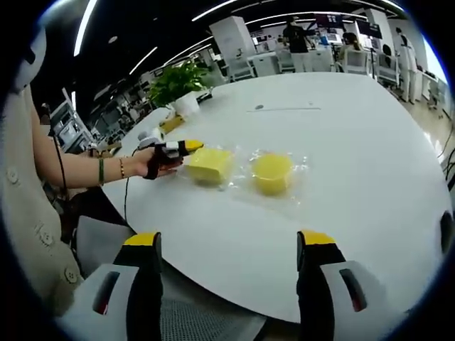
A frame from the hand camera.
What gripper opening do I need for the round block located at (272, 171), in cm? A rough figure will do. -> 7 cm
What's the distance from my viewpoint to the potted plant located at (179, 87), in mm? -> 683 mm
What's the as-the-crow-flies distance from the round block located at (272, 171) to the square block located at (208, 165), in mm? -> 149 mm
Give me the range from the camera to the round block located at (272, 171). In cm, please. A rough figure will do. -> 27 cm
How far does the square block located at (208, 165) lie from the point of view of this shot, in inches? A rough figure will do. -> 14 in
